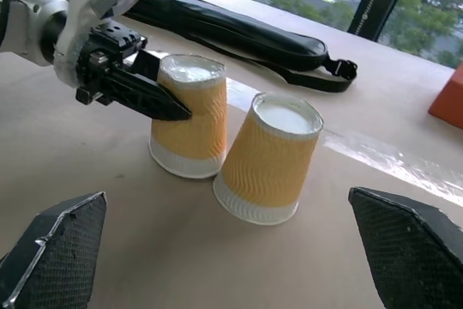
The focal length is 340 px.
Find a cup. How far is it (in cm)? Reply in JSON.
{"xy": [257, 185], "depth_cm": 26.8}
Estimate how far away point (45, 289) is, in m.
0.065
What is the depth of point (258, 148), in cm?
26.0
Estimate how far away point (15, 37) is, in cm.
27.6
